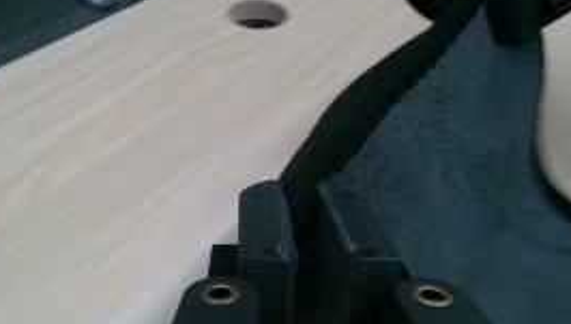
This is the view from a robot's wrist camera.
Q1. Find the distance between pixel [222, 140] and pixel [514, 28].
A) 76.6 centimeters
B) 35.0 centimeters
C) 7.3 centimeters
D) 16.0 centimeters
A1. D

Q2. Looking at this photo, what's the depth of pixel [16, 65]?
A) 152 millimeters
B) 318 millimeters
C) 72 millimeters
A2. B

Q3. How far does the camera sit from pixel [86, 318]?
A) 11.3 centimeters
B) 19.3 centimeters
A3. B

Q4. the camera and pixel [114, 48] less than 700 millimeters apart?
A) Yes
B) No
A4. A

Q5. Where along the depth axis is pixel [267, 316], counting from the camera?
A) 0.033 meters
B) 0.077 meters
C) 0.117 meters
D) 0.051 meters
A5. B

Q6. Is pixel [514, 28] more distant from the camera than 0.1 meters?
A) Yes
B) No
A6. A

